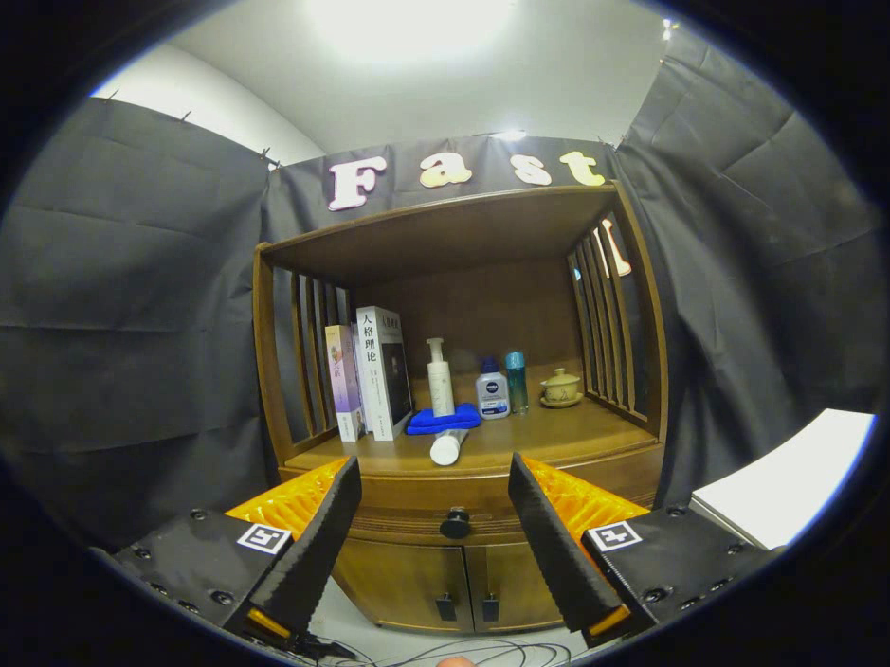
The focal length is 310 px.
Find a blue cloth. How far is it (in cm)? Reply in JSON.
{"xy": [426, 423], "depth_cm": 53.0}
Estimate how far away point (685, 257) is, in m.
0.892
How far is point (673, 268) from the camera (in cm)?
93.1
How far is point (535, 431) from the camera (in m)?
0.454
